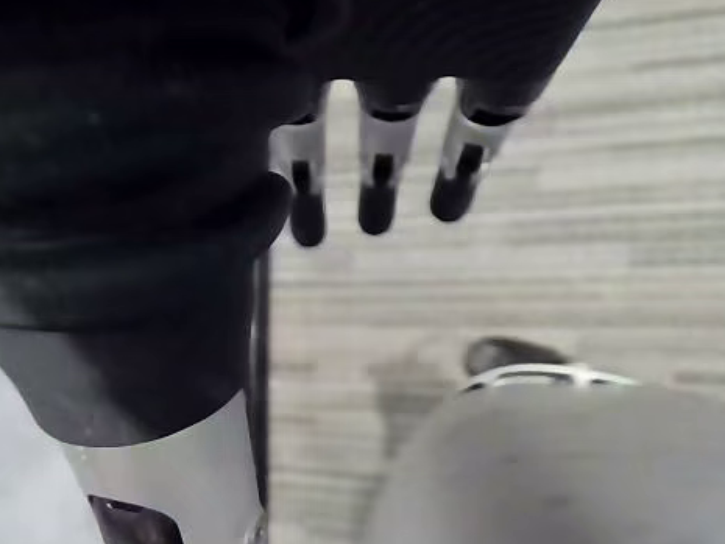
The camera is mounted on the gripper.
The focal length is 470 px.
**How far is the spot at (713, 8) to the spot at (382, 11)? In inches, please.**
28.3 in

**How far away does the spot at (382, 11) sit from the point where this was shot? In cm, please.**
7.2 cm

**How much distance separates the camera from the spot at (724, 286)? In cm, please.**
54.1 cm

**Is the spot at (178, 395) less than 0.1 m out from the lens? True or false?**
true

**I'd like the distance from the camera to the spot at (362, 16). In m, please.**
0.072 m

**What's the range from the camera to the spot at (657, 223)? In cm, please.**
57.1 cm

